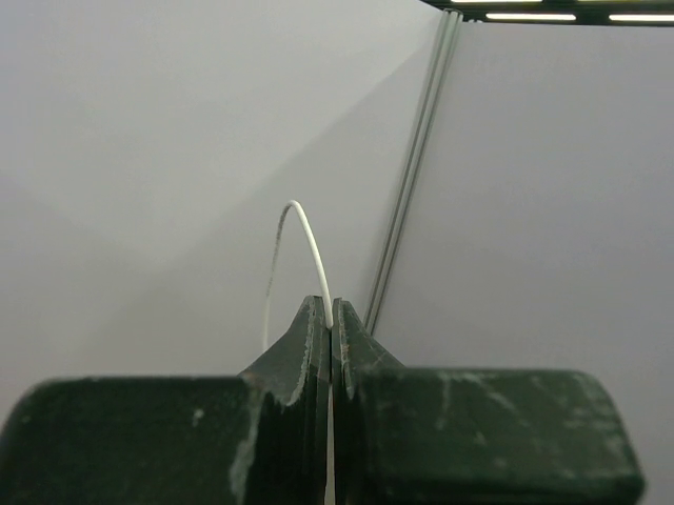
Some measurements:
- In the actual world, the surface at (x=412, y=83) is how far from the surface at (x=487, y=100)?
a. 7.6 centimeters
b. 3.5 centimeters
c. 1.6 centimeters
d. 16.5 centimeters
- d
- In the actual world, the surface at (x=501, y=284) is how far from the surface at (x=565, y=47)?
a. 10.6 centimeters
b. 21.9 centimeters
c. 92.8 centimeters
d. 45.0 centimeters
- d
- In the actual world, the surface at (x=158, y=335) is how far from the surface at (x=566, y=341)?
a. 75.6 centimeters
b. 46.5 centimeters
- a
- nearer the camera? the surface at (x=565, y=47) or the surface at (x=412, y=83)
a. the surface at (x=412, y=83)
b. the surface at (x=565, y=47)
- b
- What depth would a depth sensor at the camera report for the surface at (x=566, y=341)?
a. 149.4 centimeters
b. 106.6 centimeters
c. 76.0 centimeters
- c
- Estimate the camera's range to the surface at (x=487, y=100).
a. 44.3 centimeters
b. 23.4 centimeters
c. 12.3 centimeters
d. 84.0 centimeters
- d
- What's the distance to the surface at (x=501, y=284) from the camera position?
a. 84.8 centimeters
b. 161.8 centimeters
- a
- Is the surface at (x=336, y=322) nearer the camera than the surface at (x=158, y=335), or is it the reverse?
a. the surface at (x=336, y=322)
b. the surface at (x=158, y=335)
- a
